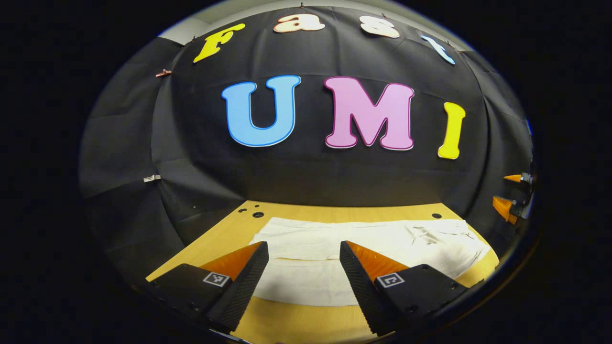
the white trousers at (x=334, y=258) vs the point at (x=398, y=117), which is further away The point at (x=398, y=117).
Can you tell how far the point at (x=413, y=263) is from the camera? 28.5 cm.
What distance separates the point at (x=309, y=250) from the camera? 42.4 cm.
